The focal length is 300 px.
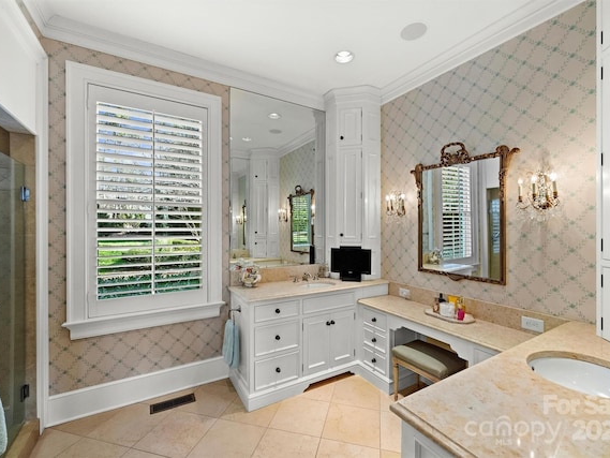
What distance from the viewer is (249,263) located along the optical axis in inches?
115

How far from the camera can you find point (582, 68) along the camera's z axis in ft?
5.91

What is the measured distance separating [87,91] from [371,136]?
2568mm

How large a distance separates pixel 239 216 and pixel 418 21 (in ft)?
7.12

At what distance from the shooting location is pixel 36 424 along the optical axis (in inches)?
81.5

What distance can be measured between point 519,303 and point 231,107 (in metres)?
2.96

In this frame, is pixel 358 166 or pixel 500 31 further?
pixel 358 166

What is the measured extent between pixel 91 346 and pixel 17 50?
2.06m

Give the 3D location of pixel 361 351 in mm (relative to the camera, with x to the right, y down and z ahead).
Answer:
(559, 1194, 2892)

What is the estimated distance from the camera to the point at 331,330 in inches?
110

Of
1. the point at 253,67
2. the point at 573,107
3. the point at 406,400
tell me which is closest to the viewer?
the point at 406,400

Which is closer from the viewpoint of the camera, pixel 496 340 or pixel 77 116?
pixel 496 340

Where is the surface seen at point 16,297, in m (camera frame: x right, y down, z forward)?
(-1.89, 0.45, 1.99)

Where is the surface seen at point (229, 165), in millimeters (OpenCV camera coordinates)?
(-718, -609, 2869)

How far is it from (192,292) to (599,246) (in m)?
2.87

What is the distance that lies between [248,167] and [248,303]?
137 cm

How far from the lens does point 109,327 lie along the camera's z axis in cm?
238

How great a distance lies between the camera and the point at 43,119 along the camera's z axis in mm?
2174

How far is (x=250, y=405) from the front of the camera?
2.35 meters

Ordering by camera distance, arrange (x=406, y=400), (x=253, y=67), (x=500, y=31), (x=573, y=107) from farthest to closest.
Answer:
1. (x=253, y=67)
2. (x=500, y=31)
3. (x=573, y=107)
4. (x=406, y=400)

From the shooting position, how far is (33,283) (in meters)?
2.11

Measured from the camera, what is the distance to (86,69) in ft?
7.57

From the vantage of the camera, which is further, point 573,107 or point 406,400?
point 573,107
